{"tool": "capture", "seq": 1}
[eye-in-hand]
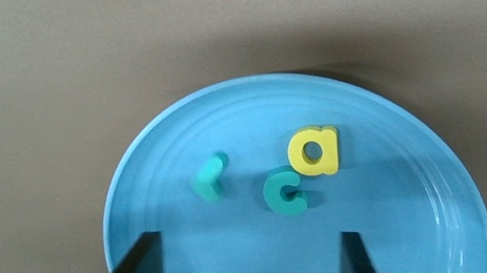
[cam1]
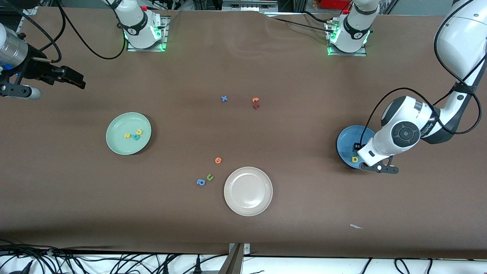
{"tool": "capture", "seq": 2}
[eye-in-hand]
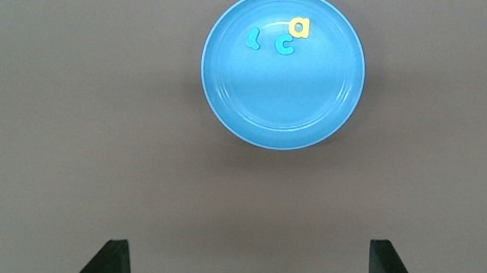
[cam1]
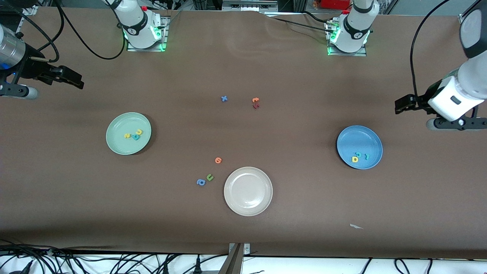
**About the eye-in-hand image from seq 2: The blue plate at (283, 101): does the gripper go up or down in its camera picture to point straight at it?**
up

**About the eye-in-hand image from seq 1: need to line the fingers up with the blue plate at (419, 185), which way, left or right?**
right

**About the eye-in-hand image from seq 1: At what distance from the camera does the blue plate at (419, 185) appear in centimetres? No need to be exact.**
~20 cm

